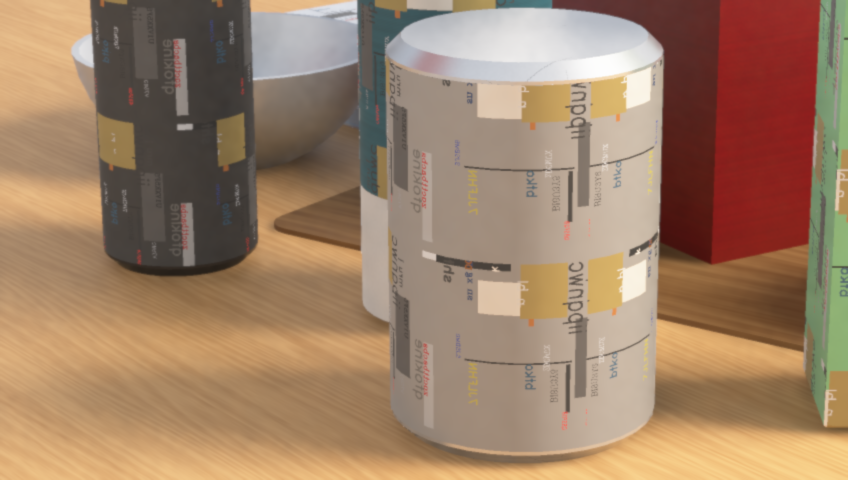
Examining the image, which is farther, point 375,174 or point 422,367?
point 375,174

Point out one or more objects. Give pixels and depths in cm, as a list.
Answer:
- can [523,231]: 56.2 cm

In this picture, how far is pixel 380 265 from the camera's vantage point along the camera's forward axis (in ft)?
2.241

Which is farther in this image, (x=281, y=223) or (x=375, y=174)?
(x=281, y=223)

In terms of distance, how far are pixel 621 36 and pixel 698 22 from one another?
147 mm

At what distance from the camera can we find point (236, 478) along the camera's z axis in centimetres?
57.9

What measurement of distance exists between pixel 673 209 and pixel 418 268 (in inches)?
7.57

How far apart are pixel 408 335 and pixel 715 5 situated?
18.7 cm

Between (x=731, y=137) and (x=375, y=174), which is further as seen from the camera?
(x=731, y=137)

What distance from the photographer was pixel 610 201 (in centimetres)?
56.6

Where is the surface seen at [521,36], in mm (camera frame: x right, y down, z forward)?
(26, -54, 581)

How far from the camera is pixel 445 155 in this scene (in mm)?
563

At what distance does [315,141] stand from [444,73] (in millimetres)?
298

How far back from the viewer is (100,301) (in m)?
0.713

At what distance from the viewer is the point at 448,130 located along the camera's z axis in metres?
0.560

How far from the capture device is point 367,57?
26.27 inches

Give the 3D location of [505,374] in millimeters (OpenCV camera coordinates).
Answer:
(21, 35, 575)

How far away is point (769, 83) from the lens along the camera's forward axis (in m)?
0.729
